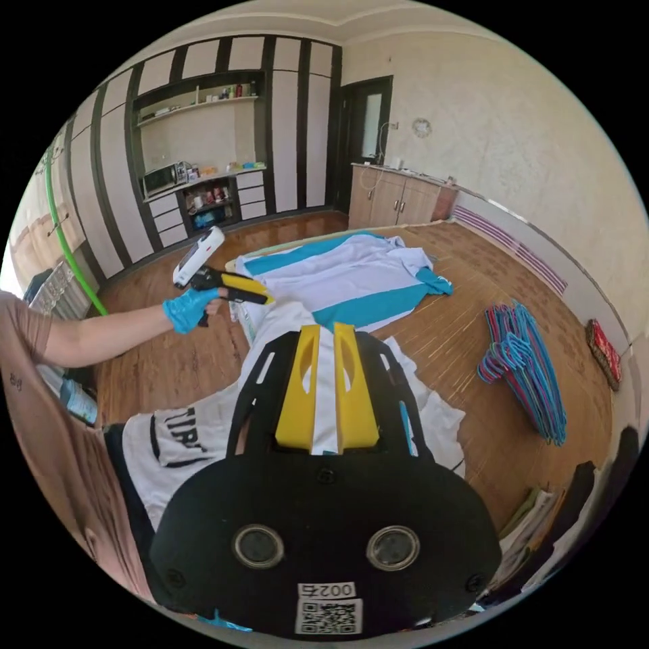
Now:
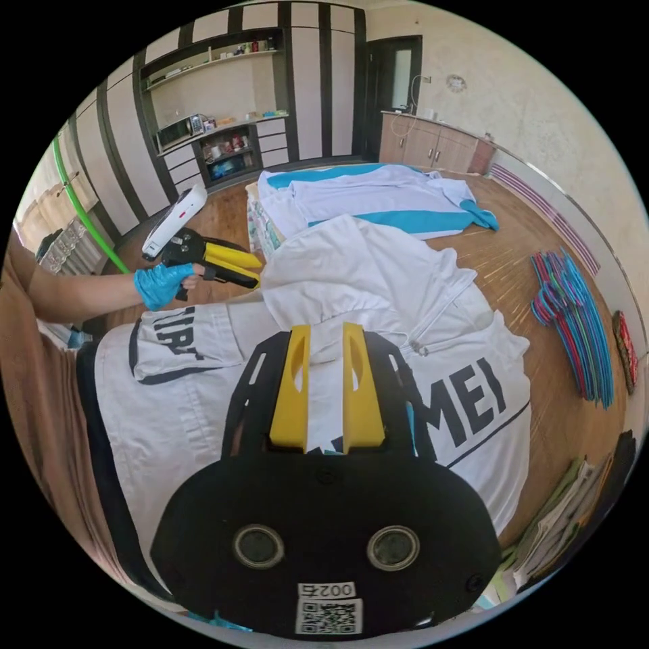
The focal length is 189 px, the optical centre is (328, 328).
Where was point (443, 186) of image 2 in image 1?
[402, 256]
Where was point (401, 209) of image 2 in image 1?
[359, 295]
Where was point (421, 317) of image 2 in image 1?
hidden
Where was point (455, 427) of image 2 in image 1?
hidden
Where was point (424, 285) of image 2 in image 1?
hidden
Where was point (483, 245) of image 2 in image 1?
[433, 318]
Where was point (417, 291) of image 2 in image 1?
hidden
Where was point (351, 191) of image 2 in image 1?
[317, 279]
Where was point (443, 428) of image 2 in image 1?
hidden
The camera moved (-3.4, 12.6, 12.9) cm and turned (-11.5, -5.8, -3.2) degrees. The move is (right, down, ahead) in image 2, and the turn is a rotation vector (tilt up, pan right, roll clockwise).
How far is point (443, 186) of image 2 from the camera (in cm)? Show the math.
Same point in image 1: (402, 256)
Lens distortion: too large to triangulate
Depth ≈ 59.5 cm
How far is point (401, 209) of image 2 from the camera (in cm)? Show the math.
Same point in image 1: (359, 295)
Lens distortion: too large to triangulate
Depth ≈ 49.1 cm
